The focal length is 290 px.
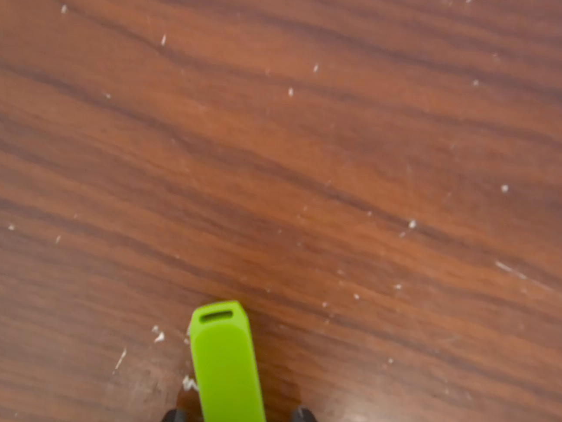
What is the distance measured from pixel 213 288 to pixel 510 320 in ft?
0.30

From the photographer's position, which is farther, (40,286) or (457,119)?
(457,119)

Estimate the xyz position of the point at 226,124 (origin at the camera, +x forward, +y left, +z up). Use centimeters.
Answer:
(9.0, 1.7, 2.4)

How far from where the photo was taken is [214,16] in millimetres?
91

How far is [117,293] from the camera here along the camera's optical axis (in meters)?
0.08

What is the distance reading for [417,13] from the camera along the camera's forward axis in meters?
0.10

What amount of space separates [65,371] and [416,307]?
111 mm

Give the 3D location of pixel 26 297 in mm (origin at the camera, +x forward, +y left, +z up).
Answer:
(78, 79, -25)

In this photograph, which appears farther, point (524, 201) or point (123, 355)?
point (524, 201)

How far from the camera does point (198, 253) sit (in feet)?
0.28

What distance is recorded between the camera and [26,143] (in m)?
0.08

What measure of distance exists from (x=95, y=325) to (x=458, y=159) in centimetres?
12.1

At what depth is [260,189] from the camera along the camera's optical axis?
0.09 meters

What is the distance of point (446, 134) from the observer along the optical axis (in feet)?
0.32

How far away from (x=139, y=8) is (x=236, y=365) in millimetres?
102

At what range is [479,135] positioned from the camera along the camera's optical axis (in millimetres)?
100
